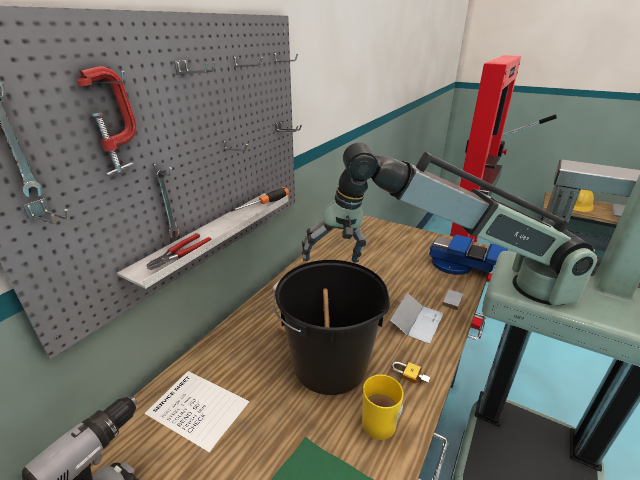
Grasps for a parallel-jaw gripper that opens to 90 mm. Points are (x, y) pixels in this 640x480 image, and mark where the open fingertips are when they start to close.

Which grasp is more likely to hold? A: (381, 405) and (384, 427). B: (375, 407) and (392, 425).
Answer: A

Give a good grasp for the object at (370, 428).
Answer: [[360, 406], [401, 415]]

